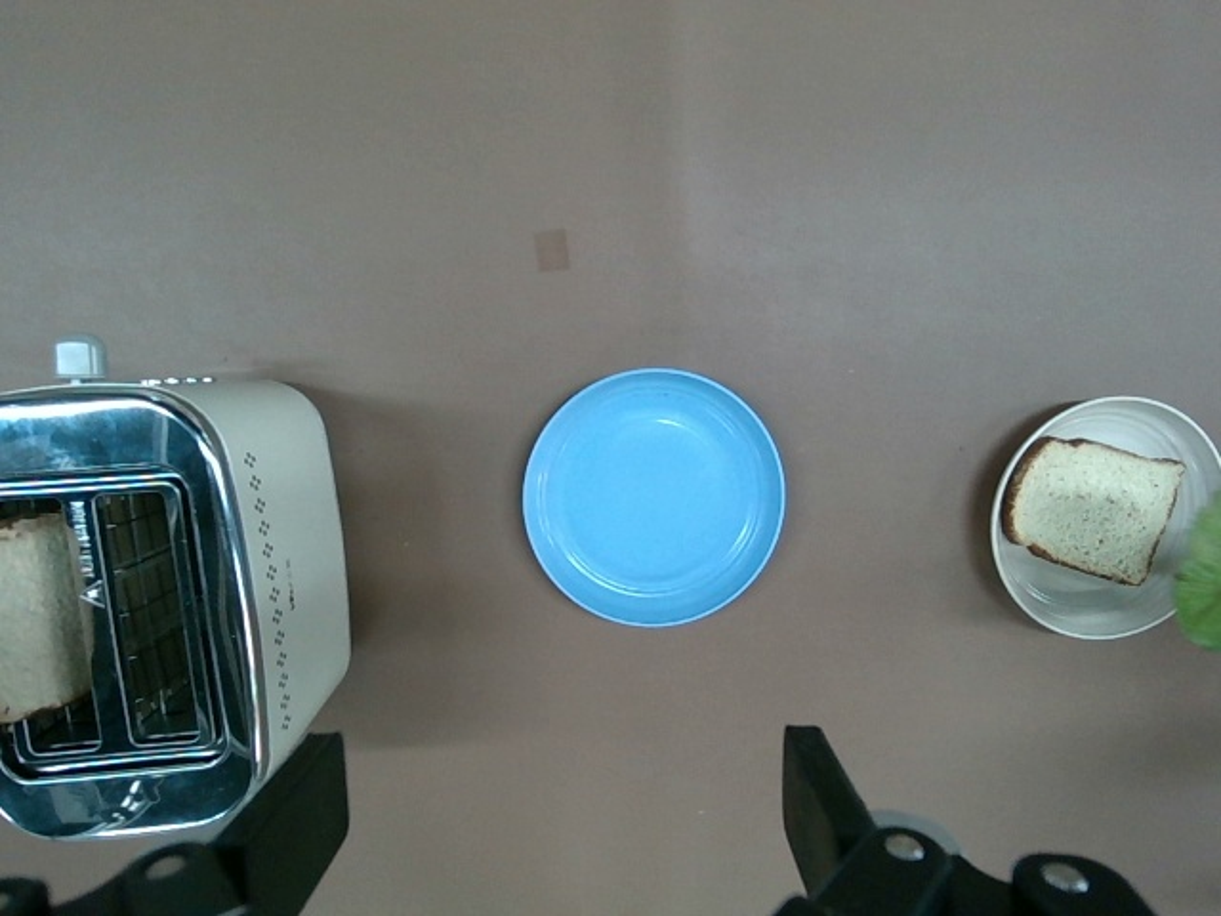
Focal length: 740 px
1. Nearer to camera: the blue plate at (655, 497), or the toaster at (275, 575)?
toaster
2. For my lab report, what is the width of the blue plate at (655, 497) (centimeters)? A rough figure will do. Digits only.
20
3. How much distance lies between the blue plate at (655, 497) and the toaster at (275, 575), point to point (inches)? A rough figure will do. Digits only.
11
